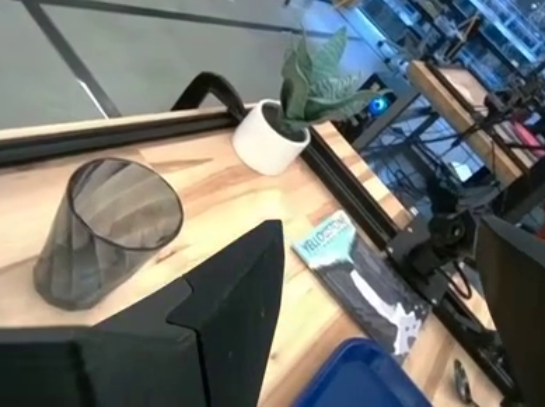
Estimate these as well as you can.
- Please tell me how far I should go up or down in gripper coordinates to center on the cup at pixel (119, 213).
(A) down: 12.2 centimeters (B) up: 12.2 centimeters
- (A)
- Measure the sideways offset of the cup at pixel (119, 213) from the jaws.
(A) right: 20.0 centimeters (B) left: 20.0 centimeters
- (B)
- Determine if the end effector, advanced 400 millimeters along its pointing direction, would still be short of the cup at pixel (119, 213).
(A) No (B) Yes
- (A)
